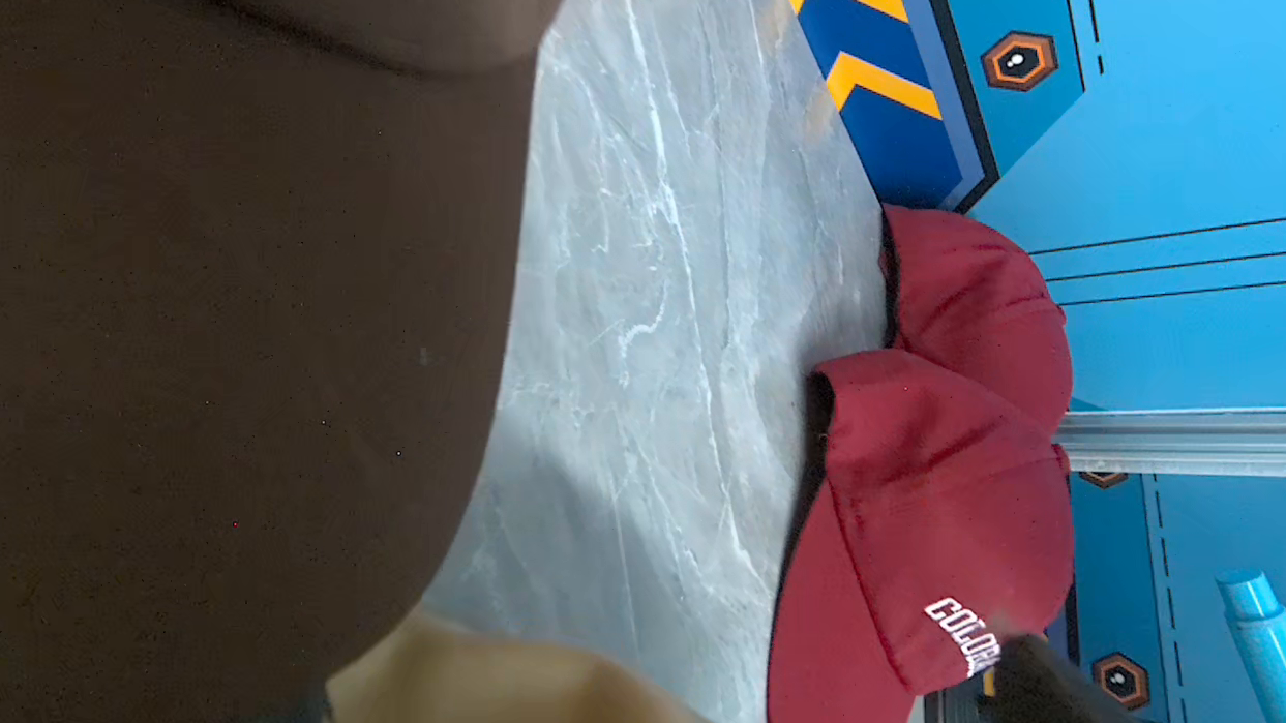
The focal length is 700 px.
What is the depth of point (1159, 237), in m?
0.548
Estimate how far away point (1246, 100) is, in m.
0.448
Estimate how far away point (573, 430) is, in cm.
23.2
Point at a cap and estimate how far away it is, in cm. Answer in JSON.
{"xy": [931, 559], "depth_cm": 33.3}
